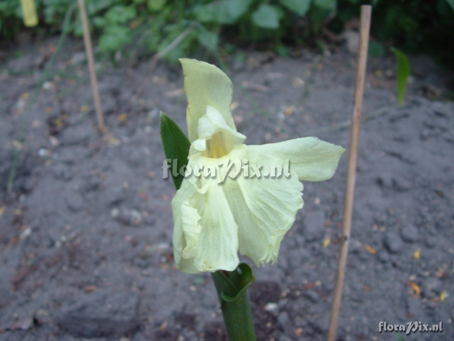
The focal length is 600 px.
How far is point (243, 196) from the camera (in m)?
0.197
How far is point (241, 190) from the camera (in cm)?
19.7
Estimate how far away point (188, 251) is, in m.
0.187
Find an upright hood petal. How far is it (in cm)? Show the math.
Pixel: (205, 92)
Edges: (196, 139), (200, 61)
Span in pixels = sqrt((200 - 196)^2 + (139 - 61)^2) = 78 px
True span: about 2.7 cm
Depth = focal length * true span / span in pixels = 600 * 2.7 / 78 = 20.8 cm
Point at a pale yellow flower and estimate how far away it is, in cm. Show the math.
Pixel: (240, 195)
Edges: (224, 73), (235, 267)
Span in pixels = sqrt((235 - 224)^2 + (267 - 73)^2) = 194 px
True span: about 6.4 cm
Depth = focal length * true span / span in pixels = 600 * 6.4 / 194 = 19.8 cm
